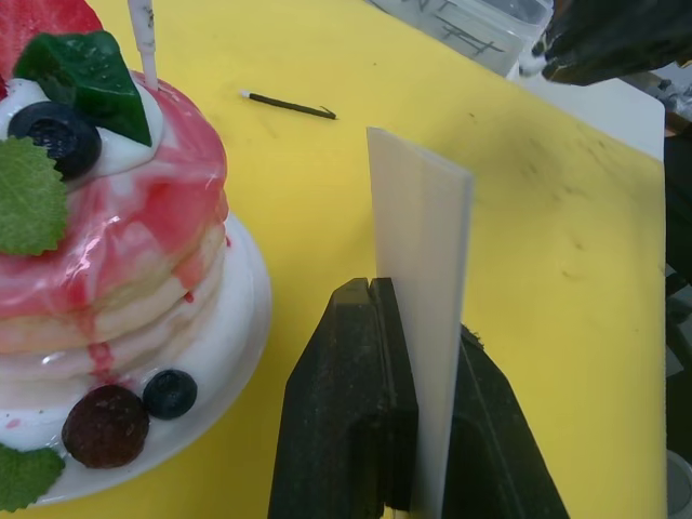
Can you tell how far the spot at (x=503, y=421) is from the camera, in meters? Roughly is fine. From where the picture was taken, the spot at (x=503, y=421) is about 0.06 m away.
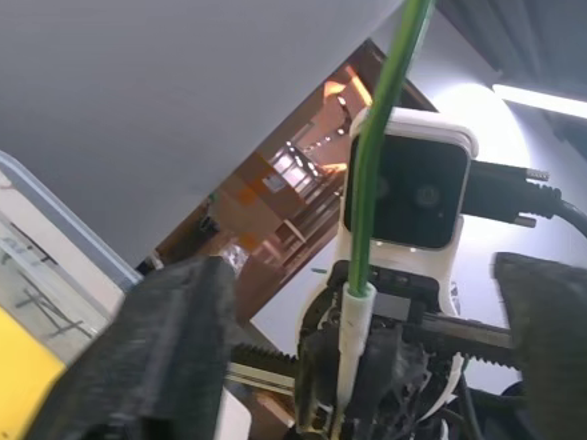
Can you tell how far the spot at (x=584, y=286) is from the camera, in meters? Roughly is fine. From where the picture was taken, the spot at (x=584, y=286) is about 0.08 m away.
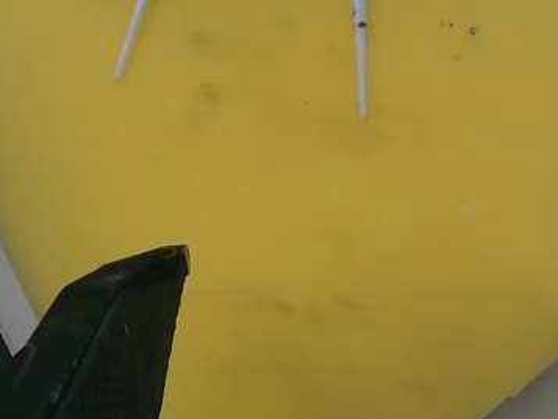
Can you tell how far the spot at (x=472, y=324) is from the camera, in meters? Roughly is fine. From where the picture was taken, the spot at (x=472, y=324) is about 0.16 m away.
